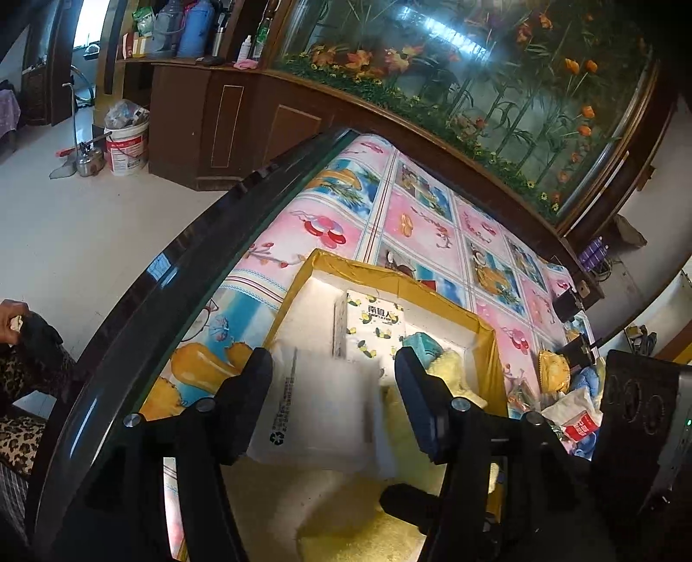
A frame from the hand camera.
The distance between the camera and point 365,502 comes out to 12.8 centimeters.
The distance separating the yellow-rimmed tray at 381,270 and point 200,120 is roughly 131.2 centimeters.
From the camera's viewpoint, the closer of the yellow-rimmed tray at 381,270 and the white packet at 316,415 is the white packet.
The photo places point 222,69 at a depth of 83.4 centimeters.
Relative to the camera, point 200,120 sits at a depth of 100.5 centimeters.
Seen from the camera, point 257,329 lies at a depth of 17.9 centimeters.
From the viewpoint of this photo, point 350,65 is 88.9 centimeters away.
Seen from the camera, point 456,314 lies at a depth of 21.3 centimeters.
